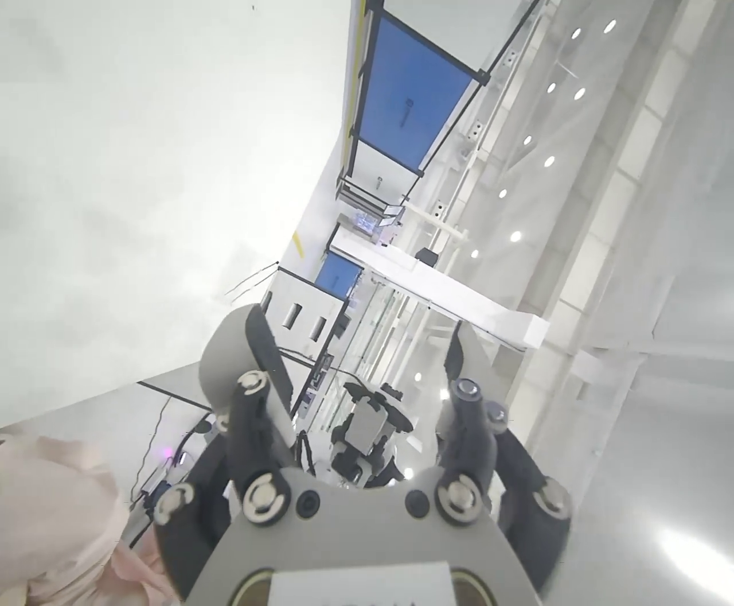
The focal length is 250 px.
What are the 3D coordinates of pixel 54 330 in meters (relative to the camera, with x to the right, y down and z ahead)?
(-0.217, 0.018, 0.182)

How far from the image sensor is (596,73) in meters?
3.43

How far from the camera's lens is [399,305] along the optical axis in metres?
4.78

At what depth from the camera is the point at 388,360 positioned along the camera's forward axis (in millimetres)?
4812

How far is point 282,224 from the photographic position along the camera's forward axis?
0.58 metres

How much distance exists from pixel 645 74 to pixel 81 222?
5.39 meters

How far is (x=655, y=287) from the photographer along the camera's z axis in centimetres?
252.3

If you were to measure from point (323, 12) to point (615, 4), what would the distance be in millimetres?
6079

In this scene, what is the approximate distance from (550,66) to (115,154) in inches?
243.74

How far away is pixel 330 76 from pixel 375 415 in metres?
0.51

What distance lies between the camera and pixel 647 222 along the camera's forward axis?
2754mm

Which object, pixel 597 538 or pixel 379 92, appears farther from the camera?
pixel 597 538

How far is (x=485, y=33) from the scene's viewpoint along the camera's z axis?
1381mm

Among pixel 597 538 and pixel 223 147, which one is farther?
pixel 597 538

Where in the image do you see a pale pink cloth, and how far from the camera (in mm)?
(56,489), 558 mm

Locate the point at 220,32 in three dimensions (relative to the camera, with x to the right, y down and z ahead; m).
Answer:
(-0.100, -0.198, 0.185)

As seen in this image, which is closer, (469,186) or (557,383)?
(557,383)

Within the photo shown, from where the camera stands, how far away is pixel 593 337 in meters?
2.86
